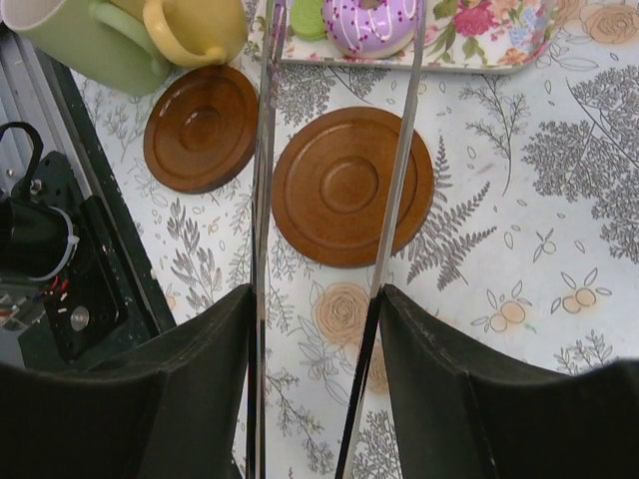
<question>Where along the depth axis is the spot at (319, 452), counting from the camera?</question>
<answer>23.7 cm</answer>
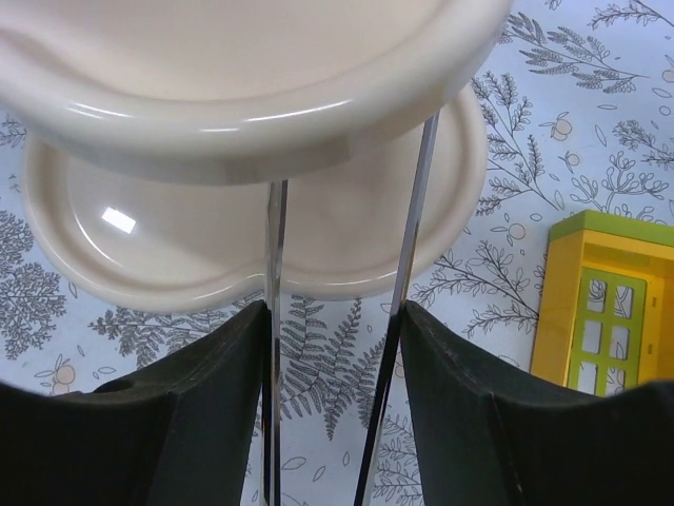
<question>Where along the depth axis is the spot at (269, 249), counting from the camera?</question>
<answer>21.5 cm</answer>
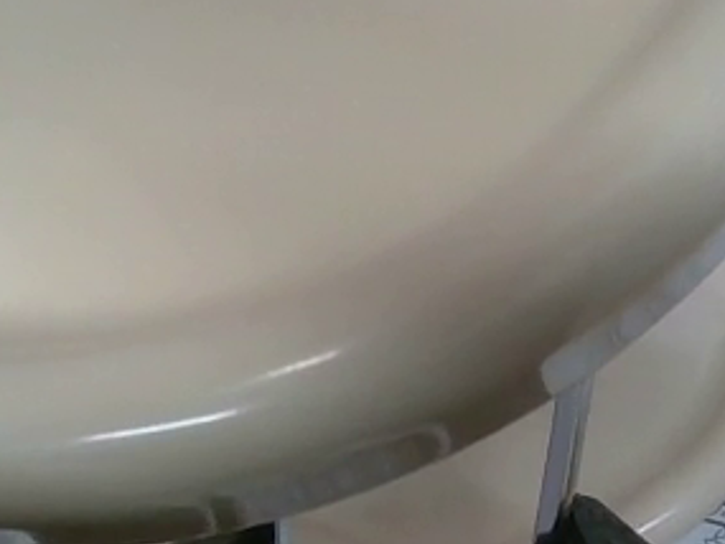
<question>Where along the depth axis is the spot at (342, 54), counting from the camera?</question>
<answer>7.7 cm</answer>
